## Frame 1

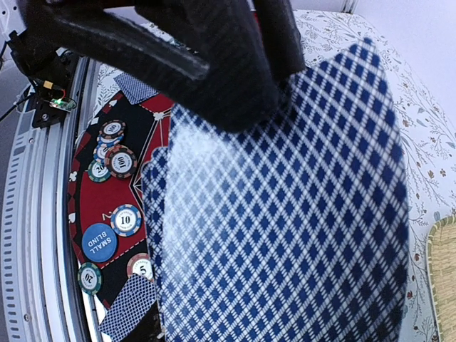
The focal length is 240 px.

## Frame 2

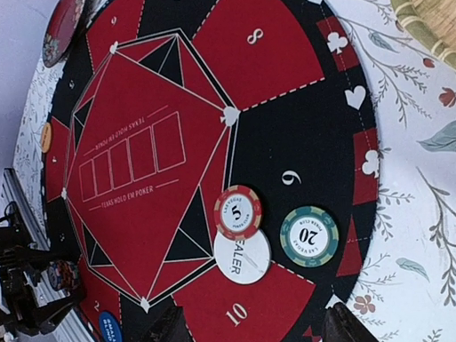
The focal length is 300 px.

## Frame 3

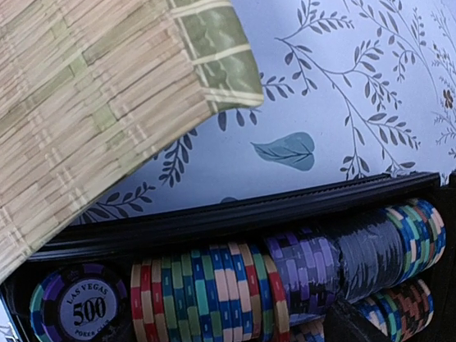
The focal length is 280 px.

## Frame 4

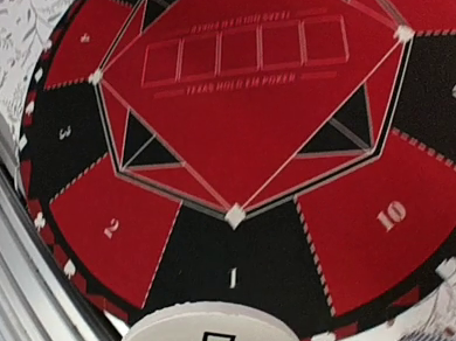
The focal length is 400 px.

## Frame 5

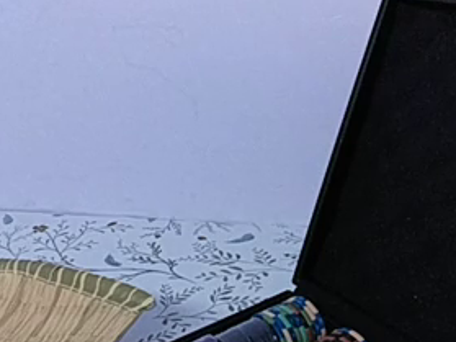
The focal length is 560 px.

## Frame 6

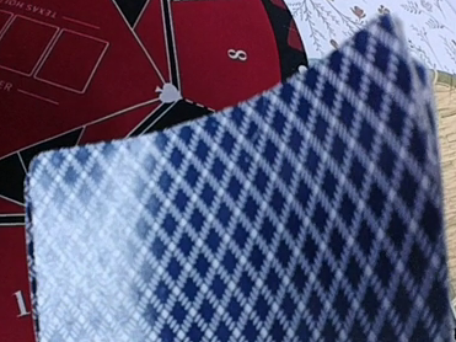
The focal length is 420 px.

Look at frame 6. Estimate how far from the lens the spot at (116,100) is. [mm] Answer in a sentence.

It's about 253 millimeters away.

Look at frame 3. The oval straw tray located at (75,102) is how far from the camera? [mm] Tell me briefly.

Looks like 76 millimeters.

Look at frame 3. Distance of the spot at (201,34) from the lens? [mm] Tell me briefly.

Estimated at 74 millimeters.

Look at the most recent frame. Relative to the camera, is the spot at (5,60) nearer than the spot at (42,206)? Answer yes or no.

no

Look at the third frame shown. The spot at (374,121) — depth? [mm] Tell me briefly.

Around 139 millimeters.

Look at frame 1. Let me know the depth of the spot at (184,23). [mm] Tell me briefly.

78 millimeters or so.

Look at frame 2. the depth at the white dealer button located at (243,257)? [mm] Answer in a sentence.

I'd say 210 millimeters.

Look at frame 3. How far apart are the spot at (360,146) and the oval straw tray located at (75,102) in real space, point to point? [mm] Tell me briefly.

Straight line: 133 millimeters.

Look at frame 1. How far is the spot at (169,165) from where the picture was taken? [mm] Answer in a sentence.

Its depth is about 65 millimeters.

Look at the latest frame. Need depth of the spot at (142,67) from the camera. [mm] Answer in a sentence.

It's 268 millimeters away.

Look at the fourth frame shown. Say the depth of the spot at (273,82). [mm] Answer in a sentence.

The camera is 315 millimeters from the spot at (273,82).

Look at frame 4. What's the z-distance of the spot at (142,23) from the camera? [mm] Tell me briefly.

381 millimeters or so.

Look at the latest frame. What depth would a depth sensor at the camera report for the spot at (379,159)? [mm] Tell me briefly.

Roughly 47 millimeters from the viewpoint.

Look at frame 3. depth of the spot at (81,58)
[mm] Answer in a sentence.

The camera is 77 millimeters from the spot at (81,58).

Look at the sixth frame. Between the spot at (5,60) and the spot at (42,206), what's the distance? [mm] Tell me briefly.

Estimated: 226 millimeters.

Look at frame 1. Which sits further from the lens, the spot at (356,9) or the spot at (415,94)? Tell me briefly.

Farther: the spot at (356,9)

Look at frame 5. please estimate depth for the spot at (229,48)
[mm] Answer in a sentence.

I'd say 484 millimeters.

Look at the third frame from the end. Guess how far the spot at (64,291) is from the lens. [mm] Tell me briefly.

312 millimeters.

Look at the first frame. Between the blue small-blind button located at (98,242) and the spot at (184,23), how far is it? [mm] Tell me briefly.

Best guess: 262 millimeters.

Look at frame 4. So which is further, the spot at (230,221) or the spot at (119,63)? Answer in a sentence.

The spot at (119,63) is farther.

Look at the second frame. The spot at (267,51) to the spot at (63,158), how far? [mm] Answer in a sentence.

The distance is about 323 millimeters.

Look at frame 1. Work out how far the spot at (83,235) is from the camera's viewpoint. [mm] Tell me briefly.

256 millimeters.

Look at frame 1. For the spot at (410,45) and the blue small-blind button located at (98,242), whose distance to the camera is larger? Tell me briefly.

Farther: the spot at (410,45)

